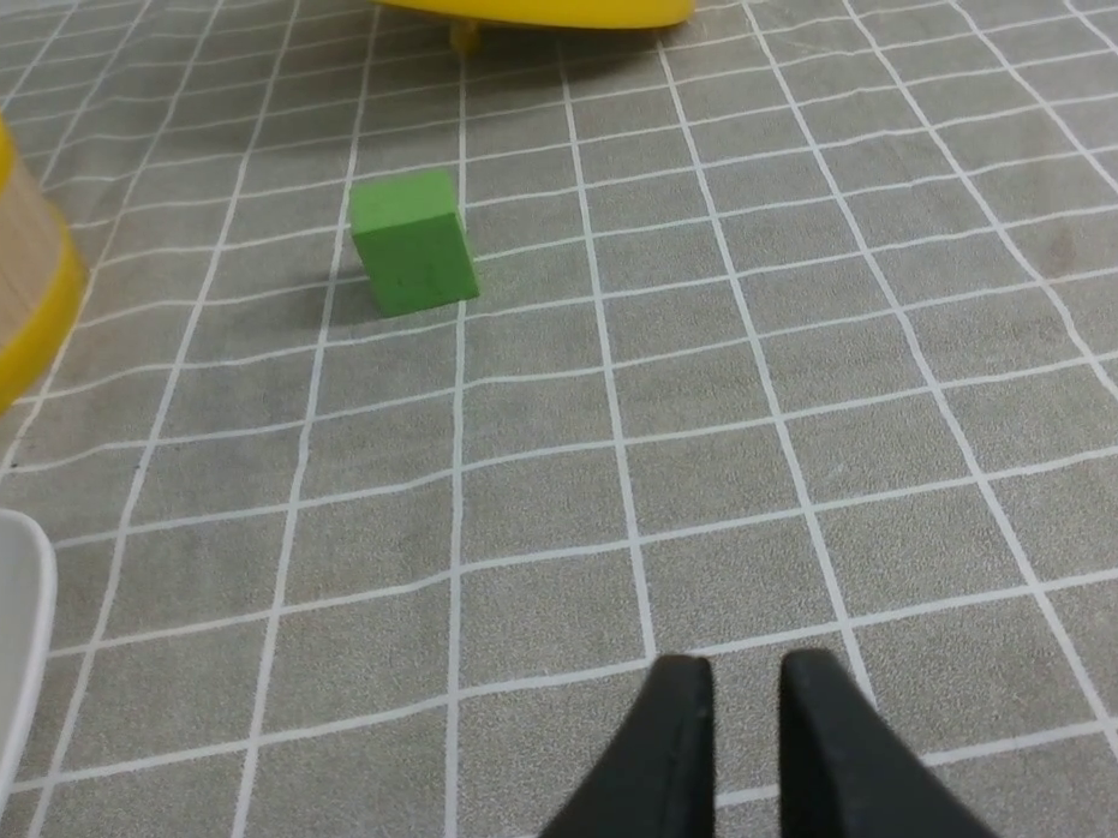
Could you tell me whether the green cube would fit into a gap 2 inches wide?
Yep
